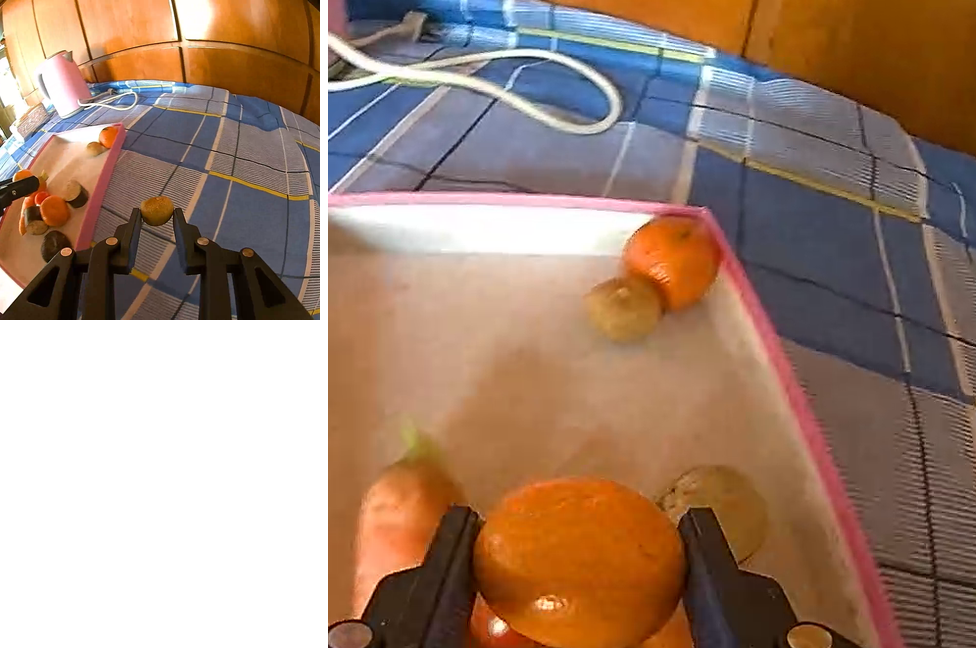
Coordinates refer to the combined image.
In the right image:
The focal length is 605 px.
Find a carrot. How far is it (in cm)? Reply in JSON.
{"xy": [395, 522], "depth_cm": 14.6}
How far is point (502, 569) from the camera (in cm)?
10.2
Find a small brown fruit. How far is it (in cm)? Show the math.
Location: (625, 308)
Endpoints: (595, 327), (655, 290)
Size in the image = √((655 - 595)² + (327 - 290)²) = 70 px
Actual size ≈ 2.8 cm
Distance = focal length · actual size / size in the image = 605 · 2.8 / 70 = 24.2 cm
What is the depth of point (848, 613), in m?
0.16
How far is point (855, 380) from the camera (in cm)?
25.5
